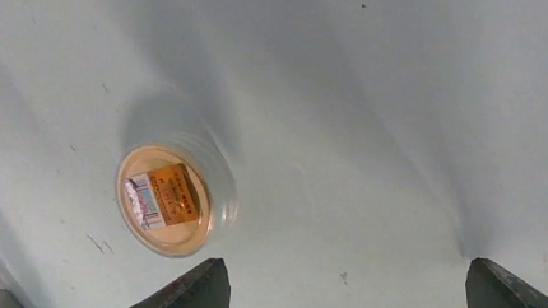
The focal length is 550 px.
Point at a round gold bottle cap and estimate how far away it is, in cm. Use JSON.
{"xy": [163, 195], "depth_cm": 17.2}
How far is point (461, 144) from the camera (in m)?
0.147
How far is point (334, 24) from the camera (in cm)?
14.9
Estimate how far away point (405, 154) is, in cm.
15.4
